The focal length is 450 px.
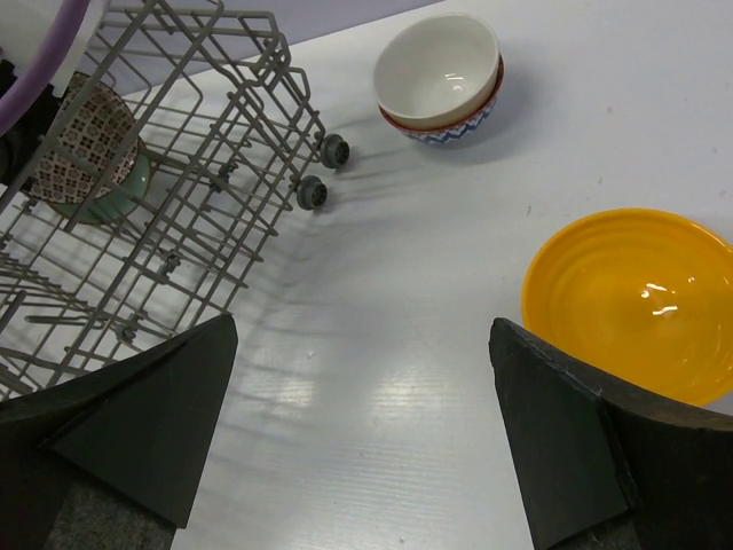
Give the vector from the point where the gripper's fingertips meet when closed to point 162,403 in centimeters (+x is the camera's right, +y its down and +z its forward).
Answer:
(-4.3, 1.1, -4.9)

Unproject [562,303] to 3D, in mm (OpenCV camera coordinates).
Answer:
(128, 21, 305)

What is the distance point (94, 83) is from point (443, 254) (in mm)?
285

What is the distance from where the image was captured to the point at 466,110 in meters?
0.378

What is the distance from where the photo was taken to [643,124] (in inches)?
15.15

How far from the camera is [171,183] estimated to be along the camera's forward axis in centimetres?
54.3

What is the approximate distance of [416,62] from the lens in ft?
1.417

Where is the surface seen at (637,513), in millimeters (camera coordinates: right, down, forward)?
(39, 36, 66)

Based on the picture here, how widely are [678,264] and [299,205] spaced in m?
0.327

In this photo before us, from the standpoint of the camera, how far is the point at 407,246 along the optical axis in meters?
0.420

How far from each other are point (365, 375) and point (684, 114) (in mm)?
349

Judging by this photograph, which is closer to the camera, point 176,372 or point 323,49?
point 176,372

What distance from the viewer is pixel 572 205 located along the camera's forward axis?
0.380 metres

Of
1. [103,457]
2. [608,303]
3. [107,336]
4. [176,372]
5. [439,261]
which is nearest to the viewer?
[103,457]

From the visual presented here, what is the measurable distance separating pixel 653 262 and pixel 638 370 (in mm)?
72

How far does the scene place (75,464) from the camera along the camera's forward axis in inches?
2.84

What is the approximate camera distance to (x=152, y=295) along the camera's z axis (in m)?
0.486

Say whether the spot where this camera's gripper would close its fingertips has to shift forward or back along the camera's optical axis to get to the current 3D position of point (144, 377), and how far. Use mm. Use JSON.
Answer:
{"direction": "back", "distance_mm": 56}

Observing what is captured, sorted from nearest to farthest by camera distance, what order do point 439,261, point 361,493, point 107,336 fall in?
point 361,493
point 439,261
point 107,336

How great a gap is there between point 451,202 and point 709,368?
0.776 ft

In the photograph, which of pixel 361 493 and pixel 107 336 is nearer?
pixel 361 493

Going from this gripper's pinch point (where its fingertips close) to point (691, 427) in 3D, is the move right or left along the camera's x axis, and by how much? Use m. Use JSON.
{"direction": "right", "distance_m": 0.047}

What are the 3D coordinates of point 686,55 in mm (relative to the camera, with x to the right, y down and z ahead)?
(276, -192, 394)

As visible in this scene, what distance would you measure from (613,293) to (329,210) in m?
0.277

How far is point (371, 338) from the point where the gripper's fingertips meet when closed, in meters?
0.253

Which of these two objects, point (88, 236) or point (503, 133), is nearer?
point (503, 133)

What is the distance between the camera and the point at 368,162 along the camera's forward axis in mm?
475
